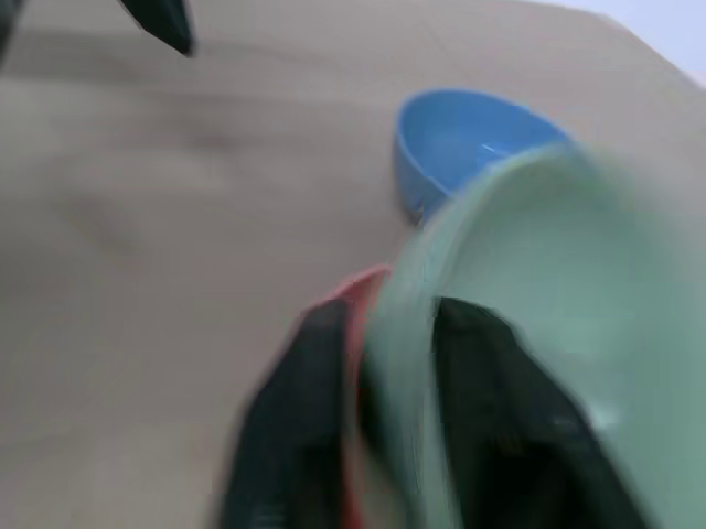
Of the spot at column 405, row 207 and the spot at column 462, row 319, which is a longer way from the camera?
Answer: spot at column 405, row 207
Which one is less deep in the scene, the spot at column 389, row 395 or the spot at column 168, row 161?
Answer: spot at column 389, row 395
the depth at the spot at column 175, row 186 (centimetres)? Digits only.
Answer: 24.7
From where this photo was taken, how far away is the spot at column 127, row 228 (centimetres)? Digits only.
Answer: 22.2
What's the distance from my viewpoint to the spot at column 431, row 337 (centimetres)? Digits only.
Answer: 7.6
